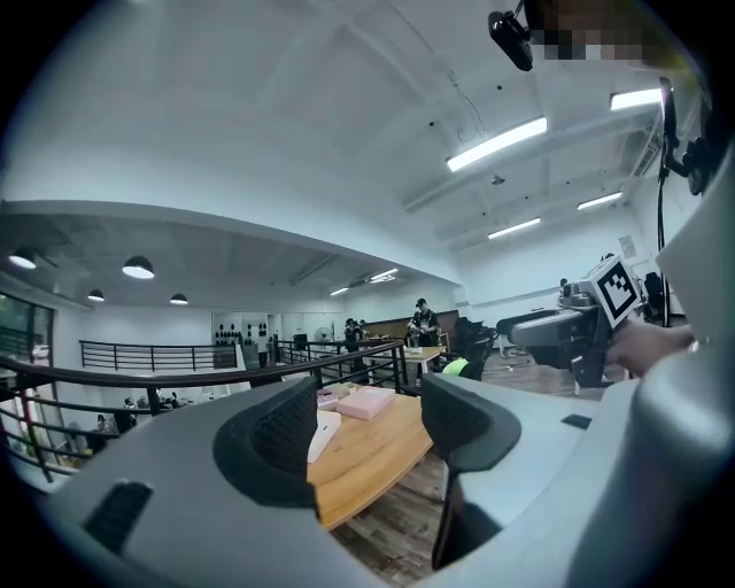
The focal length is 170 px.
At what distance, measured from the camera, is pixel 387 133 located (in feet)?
6.004

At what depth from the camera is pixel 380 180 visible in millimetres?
2666

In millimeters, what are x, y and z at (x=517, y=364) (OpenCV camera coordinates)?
(3170, 1559, 2907)

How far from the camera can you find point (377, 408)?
861mm

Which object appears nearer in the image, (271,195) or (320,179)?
(271,195)

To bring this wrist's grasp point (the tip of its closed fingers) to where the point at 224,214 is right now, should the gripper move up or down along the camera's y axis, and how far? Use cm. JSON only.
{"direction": "up", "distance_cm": 66.8}

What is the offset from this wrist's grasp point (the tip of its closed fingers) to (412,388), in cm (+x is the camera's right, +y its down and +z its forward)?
(38.2, 81.9, 131.7)

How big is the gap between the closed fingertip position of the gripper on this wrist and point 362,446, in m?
0.745

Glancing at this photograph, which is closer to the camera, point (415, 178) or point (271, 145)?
point (271, 145)

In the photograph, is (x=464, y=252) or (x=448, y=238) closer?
(x=448, y=238)

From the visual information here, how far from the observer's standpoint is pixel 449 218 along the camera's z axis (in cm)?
375.4

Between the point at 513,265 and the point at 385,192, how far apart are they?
3998mm

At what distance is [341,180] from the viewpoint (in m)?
2.167

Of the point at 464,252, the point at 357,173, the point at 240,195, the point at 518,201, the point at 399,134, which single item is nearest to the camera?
the point at 240,195

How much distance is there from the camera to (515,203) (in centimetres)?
306.4

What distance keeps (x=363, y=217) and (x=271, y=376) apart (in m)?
2.143

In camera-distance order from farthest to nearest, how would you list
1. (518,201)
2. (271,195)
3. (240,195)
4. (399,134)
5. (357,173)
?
(518,201) → (357,173) → (399,134) → (271,195) → (240,195)

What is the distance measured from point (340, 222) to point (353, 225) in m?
0.197

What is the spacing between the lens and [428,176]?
2598mm

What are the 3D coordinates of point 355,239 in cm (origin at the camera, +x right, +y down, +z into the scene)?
(-17.3, -64.6, 206.7)

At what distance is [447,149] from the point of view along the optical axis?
204.9 cm

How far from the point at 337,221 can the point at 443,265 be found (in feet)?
10.259

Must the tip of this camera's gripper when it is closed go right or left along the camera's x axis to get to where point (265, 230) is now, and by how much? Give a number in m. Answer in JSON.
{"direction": "left", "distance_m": 0.929}

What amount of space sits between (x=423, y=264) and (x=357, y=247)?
1.676m

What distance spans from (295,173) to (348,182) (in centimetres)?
86.3

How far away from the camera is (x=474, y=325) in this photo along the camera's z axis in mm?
2330

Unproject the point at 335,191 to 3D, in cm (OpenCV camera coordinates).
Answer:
(-43.4, -130.4, 203.6)
